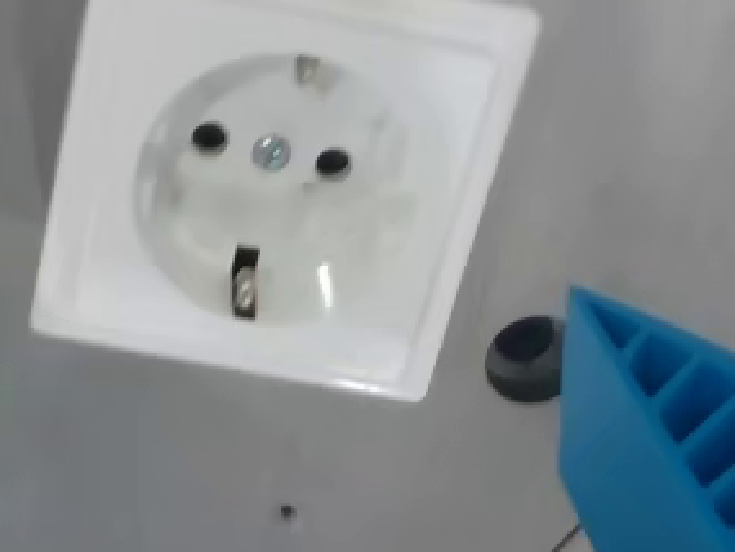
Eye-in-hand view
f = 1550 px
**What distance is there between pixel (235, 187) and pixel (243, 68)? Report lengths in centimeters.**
2.1 centimeters.

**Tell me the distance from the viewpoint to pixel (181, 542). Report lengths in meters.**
0.299 meters.

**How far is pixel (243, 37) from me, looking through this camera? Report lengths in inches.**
8.3 inches.

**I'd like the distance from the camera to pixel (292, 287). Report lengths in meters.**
0.231 meters.

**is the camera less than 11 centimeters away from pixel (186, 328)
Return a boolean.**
False

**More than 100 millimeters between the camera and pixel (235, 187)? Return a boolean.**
True

